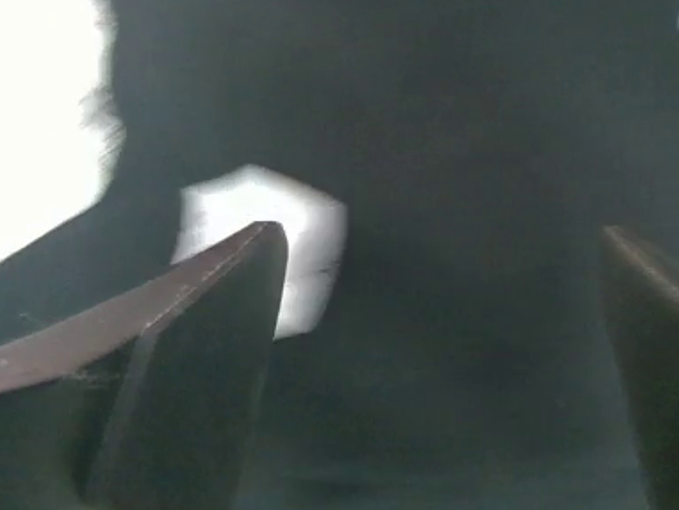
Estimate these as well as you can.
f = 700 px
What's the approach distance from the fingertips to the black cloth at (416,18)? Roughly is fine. Around 0.07 meters.
